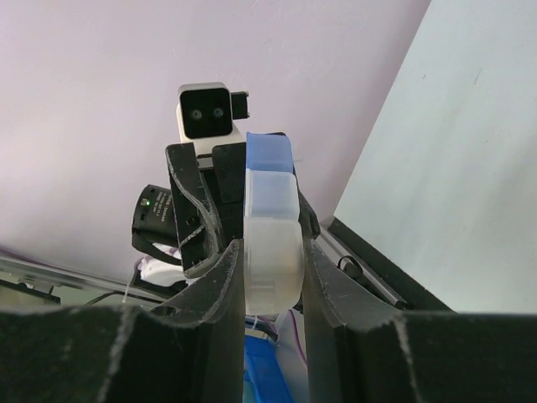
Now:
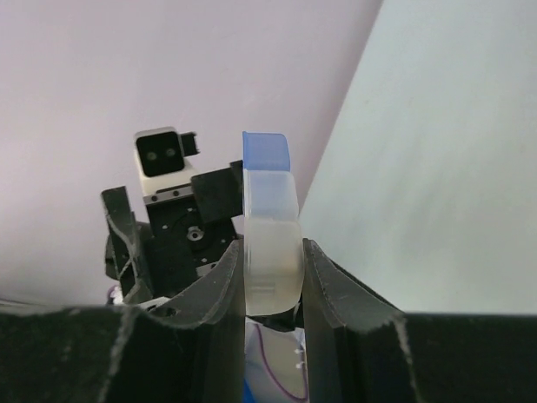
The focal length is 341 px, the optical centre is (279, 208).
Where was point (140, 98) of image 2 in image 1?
[182, 68]
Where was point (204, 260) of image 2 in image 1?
hidden
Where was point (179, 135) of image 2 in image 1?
moved
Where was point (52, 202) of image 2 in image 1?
[95, 173]
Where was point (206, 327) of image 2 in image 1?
on the gripper
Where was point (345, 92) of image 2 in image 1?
[398, 65]
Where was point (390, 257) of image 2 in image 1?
[443, 250]
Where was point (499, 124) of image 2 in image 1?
out of view
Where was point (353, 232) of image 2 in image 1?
[400, 219]
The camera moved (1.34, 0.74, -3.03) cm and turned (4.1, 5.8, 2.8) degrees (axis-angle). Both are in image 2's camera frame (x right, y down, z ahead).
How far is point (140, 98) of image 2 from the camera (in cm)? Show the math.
Same point in image 1: (182, 68)
Lens distortion: small
Corrected for the turn = (182, 68) rotated by (-4.1, -5.8, -2.8) degrees = (140, 97)
Shift in y = 97 - 98 = -1 px, too small to triangulate
Depth: about 70.8 cm
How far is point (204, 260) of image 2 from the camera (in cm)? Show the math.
Same point in image 1: hidden, so can't triangulate
Depth: about 31.3 cm
